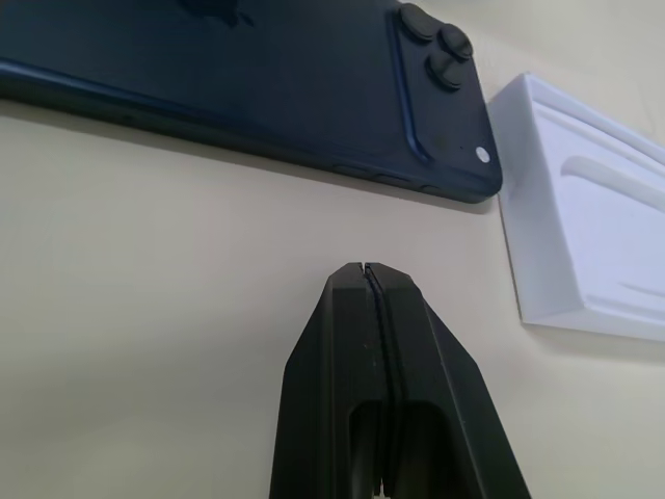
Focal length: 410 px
Query: What's the straight distance from the point at (573,248) over to the point at (423,113)?
a: 39 mm b: 70 mm
Result: b
Query: I'm wondering how far the point at (295,348) is from the point at (60,119).
a: 20 mm b: 76 mm c: 39 mm
Result: b
Query: the depth at the point at (295,348)?
a: 70 mm b: 111 mm c: 44 mm d: 28 mm
Result: a
Query: Which is closer: the point at (60,119), the point at (407,145)?
a: the point at (407,145) b: the point at (60,119)
Result: b
